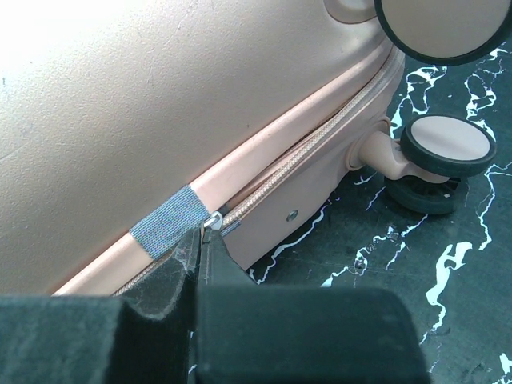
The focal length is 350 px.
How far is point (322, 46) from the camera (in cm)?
15.2
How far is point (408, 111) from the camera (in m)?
0.306
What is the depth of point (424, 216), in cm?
25.1
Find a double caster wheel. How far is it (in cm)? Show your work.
Location: (447, 146)
Endpoints: (423, 213), (457, 119)
Apparent size = sqrt((457 - 423)^2 + (213 - 119)^2) = 100 px
Real size ≈ 6.7 cm
Distance from the camera = focal length * real size / apparent size = 350 * 6.7 / 100 = 23.4 cm
